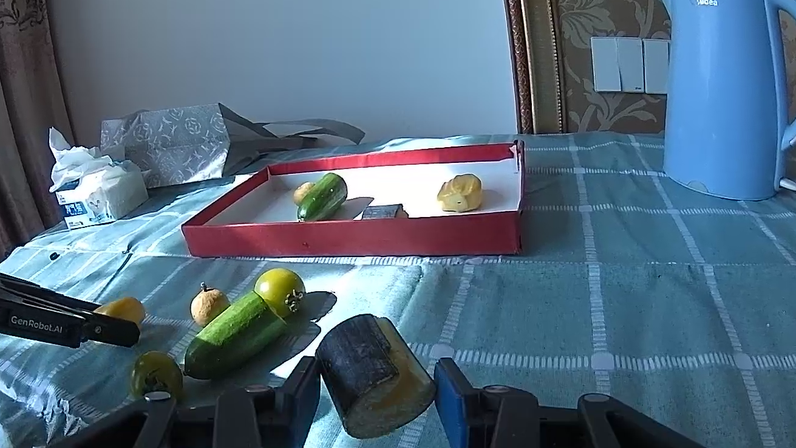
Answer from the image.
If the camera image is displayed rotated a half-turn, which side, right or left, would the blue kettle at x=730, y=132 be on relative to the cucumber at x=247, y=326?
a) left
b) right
a
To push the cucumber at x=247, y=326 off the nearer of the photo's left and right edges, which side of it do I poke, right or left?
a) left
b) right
b
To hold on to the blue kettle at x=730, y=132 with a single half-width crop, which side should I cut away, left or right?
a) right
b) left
b
